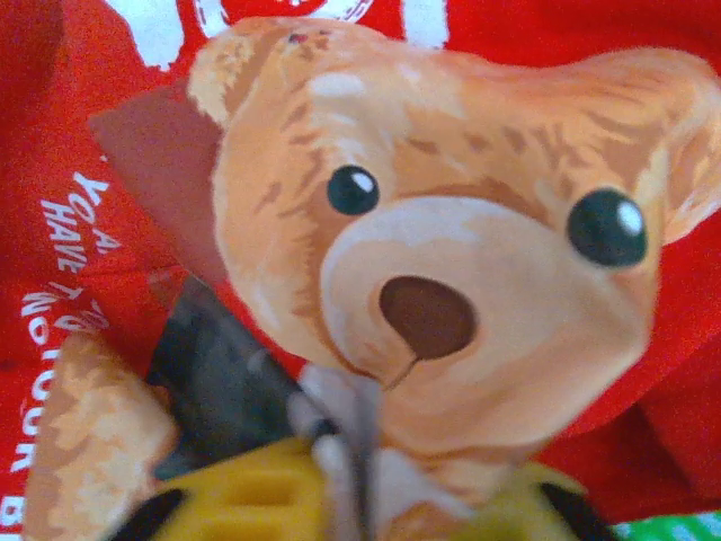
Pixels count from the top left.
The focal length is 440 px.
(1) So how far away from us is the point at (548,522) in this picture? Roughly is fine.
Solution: 0.05 m or so.
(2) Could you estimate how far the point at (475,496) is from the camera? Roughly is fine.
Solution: That's 0.06 m.
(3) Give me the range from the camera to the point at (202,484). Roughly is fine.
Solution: Roughly 0.07 m from the viewpoint.
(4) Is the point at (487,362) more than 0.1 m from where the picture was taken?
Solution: Nope.
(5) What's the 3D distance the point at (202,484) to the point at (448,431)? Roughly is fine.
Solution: It's about 0.04 m.
